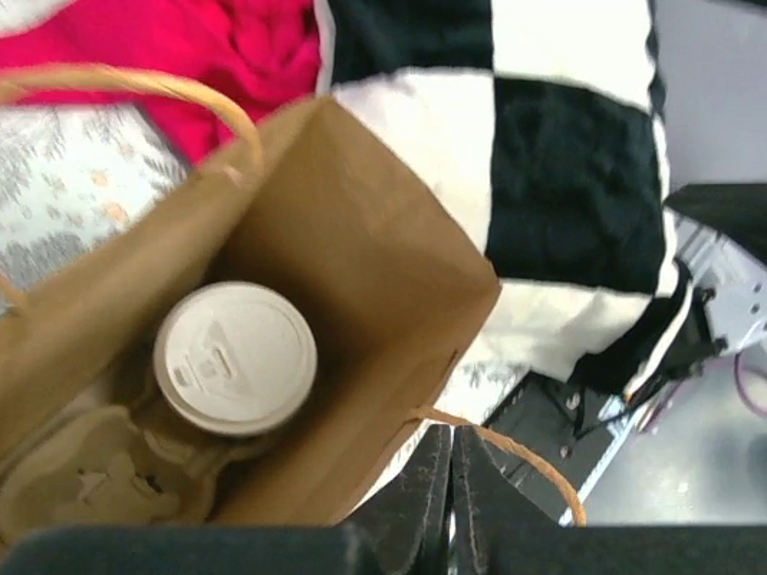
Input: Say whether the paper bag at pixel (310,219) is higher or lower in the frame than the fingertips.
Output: higher
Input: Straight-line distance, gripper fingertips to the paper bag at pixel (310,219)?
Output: 20.5 centimeters
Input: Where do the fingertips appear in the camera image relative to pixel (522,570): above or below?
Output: above
